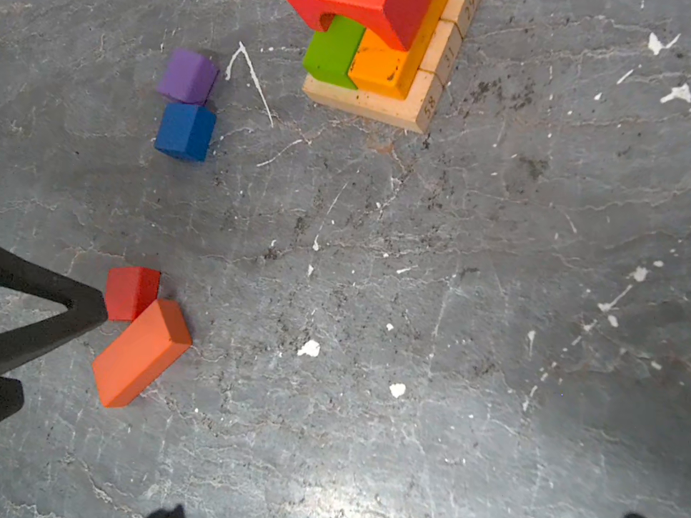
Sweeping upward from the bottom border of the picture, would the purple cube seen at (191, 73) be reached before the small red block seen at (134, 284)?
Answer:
No
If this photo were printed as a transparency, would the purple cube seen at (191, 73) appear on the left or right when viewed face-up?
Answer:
Left
